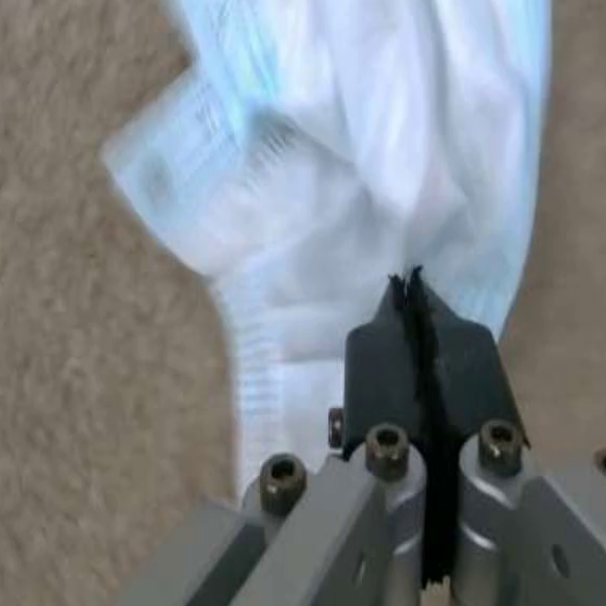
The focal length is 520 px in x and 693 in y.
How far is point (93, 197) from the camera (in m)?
0.135
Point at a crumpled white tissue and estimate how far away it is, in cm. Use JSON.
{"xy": [351, 144], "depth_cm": 13.8}
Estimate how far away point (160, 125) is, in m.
0.139
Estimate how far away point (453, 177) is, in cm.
13.7
